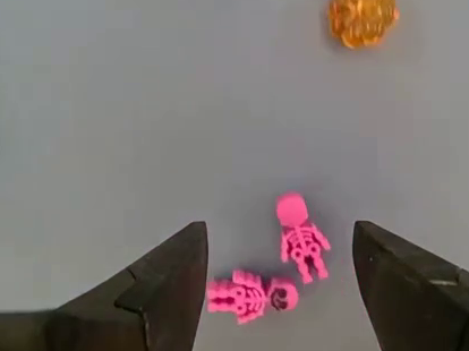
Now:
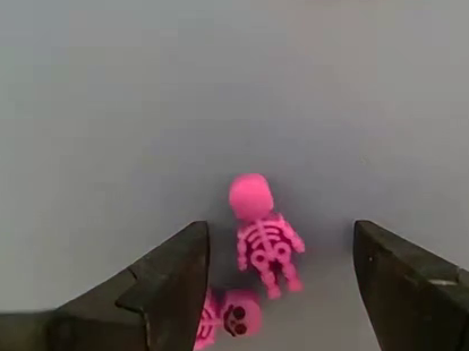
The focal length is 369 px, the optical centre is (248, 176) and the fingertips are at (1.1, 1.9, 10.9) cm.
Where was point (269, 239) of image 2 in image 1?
[304, 240]
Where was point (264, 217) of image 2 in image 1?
[301, 225]
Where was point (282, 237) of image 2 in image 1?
[314, 239]
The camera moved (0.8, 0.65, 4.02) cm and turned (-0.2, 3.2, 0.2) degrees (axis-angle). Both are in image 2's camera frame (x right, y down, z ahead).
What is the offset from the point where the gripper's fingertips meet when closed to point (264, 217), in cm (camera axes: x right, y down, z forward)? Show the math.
Same point in image 1: (301, 225)
Lens distortion: small
Without the rotation = (301, 225) rotated by (0.2, -3.2, -0.2) degrees = (280, 223)
Shift in x = 280 - 264 = 16 px
Pixels from centre = 280 - 248 = 32 px
Depth = (focal length * move right - pixels from centre * move ahead) / shift = (369 * 0.8 - 32 * 4.02) / 16 = (295.2 - 128.64) / 16 = 166.56 / 16 = 10.4 cm
Right of the camera = (x - centre x) * depth / focal length = (264 - 248) * 10.4 / 369 = 0.5 cm
Down from the camera = (y - centre y) * depth / focal length = (217 - 176) * 10.4 / 369 = 1.2 cm
From the fingertips = (right, down, depth) - fingertips = (0.5, 1.2, 10.4) - (1.1, 1.9, 10.9) = (-0.6, -0.7, -0.5) cm
Between the fingers? yes
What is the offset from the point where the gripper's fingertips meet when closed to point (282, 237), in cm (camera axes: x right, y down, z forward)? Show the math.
Same point in image 1: (314, 239)
Lens distortion: small
Without the rotation = (314, 239) rotated by (0.2, -3.2, -0.2) degrees = (293, 237)
Shift in x = 293 - 282 = 11 px
Pixels from centre = 293 - 248 = 45 px
Depth = (focal length * move right - pixels from centre * move ahead) / shift = (369 * 0.8 - 45 * 4.02) / 11 = (295.2 - 180.9) / 11 = 114.3 / 11 = 10.4 cm
Right of the camera = (x - centre x) * depth / focal length = (282 - 248) * 10.4 / 369 = 1.0 cm
Down from the camera = (y - centre y) * depth / focal length = (237 - 176) * 10.4 / 369 = 1.7 cm
From the fingertips = (right, down, depth) - fingertips = (1.0, 1.7, 10.4) - (1.1, 1.9, 10.9) = (-0.1, -0.2, -0.5) cm
Between the fingers? yes
